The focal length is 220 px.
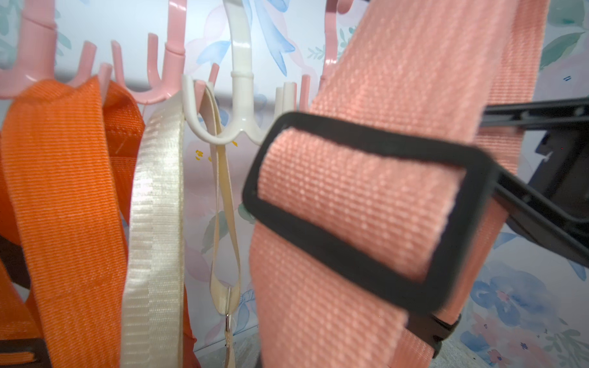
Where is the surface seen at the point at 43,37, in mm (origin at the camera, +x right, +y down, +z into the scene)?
(-123, -67, 102)

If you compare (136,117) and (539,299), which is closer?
(136,117)

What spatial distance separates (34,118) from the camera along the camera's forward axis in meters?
0.094

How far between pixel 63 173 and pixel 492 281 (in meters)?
0.786

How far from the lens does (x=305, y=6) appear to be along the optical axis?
0.388 meters

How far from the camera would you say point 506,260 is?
1.732 feet

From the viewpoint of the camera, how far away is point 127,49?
0.279m

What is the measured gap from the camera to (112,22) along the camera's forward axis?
0.265m

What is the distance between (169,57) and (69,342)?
160 millimetres

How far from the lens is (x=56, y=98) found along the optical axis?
100 millimetres

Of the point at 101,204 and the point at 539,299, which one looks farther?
the point at 539,299

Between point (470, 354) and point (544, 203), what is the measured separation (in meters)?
0.665

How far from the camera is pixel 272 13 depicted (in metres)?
0.363

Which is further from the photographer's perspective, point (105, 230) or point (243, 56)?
point (243, 56)

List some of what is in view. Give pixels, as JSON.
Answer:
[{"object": "buckle", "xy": [368, 205]}]

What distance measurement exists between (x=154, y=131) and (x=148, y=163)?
0.057ft

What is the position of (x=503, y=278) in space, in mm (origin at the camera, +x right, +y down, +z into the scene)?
(499, 212, 536)

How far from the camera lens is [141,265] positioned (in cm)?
11.9
